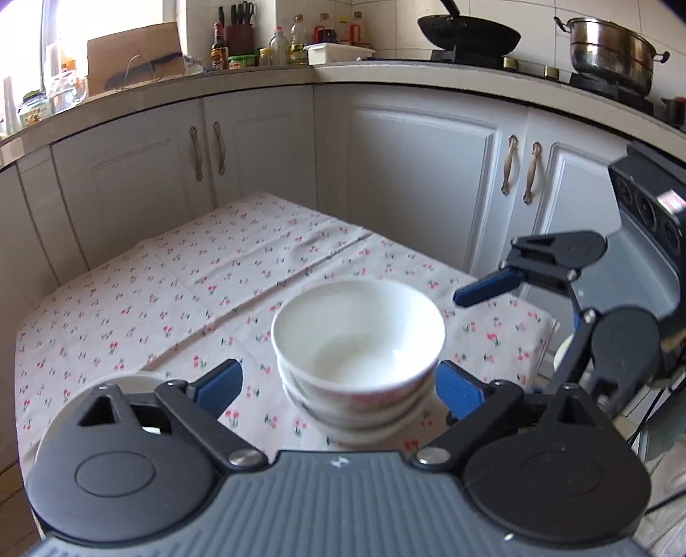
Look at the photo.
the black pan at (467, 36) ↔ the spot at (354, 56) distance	42.5 centimetres
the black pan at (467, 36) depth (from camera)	60.1 centimetres
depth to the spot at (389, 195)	89.4 centimetres
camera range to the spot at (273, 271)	42.3 centimetres
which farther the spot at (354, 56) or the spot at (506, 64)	the spot at (354, 56)
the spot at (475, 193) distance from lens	71.2 centimetres
